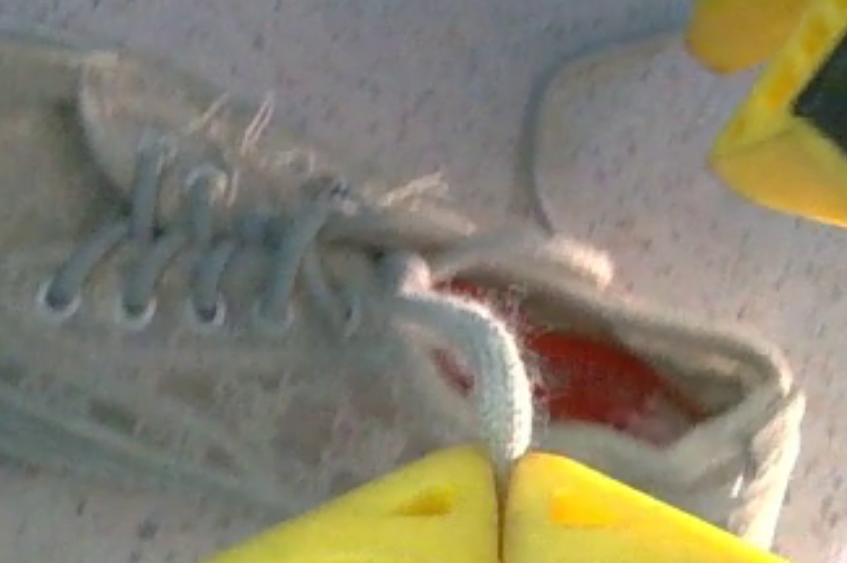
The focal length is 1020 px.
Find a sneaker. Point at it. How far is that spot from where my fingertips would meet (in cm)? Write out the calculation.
Where the fingertips would meet: at (500, 517), depth ≈ 9.3 cm
Sneaker: at (61, 248), depth ≈ 21.2 cm
Forward = object depth − fingertip depth = 21.2 − 9.3 = 11.9 cm
Right of the fingertips ≈ -9.0 cm
Down from the fingertips ≈ -1.2 cm
Distance = √(forward² + right² + down²) = √(11.9² + (-9.0)² + (-1.2)²) = 15.0 cm
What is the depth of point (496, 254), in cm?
20.4
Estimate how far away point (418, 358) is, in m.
0.191
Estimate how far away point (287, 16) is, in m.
0.307
